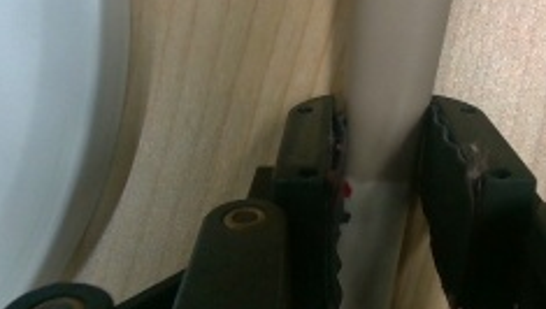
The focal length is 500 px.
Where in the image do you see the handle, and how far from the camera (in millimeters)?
[405,19], 80 millimeters

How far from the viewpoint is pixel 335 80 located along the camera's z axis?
10.8cm

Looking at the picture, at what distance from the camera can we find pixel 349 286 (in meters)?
0.10

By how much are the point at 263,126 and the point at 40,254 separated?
0.05 meters

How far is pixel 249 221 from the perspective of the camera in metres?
0.07

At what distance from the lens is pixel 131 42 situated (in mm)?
112

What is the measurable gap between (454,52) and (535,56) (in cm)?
1.8

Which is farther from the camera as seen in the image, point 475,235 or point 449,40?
point 449,40

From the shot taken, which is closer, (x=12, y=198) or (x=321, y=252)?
(x=321, y=252)

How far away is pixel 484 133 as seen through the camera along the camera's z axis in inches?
2.99

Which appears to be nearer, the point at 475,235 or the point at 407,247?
the point at 475,235

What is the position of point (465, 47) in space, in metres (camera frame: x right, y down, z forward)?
(0.041, -0.023, 0.103)

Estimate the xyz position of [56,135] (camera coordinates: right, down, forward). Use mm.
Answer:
(-43, -4, 106)

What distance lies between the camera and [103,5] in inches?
4.02

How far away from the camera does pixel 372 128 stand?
3.38 inches

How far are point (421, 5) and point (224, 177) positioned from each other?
5.7cm

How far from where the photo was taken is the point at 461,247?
72 millimetres

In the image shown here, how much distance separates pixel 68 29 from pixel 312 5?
0.161 ft
